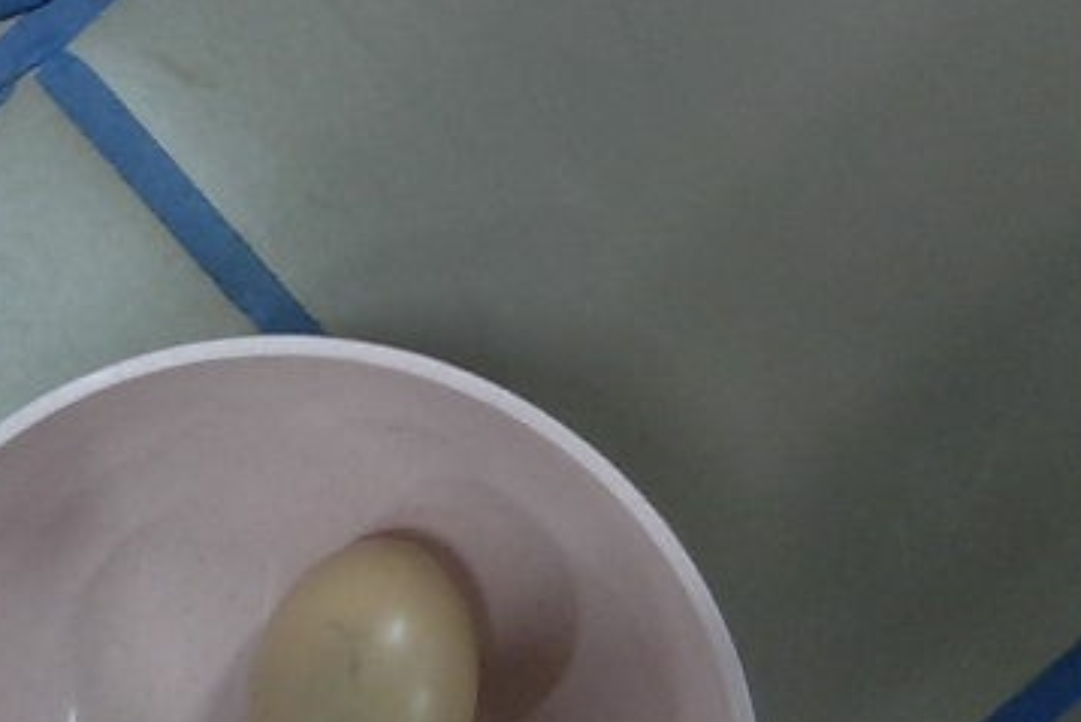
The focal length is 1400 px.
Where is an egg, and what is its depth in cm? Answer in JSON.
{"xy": [369, 647], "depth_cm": 24.5}
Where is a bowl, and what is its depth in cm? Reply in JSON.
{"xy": [40, 641], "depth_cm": 26.7}
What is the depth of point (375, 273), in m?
0.279
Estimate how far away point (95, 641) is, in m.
0.273
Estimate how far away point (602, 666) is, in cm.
25.6
